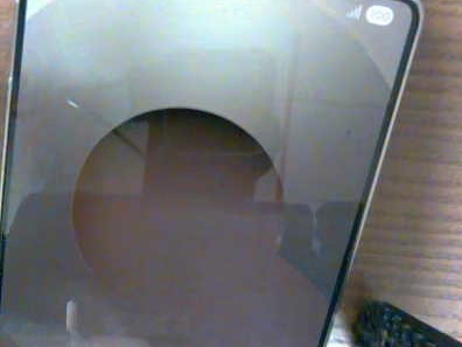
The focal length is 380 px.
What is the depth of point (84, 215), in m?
0.089
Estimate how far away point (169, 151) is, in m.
0.085
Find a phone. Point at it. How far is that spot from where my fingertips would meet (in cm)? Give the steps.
Where the fingertips would meet: pixel (176, 322), depth ≈ 9.5 cm
Phone: pixel (207, 88), depth ≈ 8.2 cm
Forward = object depth − fingertip depth = 8.2 − 9.5 = -1.3 cm
Right of the fingertips ≈ 0.7 cm
Down from the fingertips ≈ -5.5 cm
Total distance = √(forward² + right² + down²) = √((-1.3)² + 0.7² + (-5.5)²) = 5.7 cm
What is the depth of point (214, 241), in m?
0.090
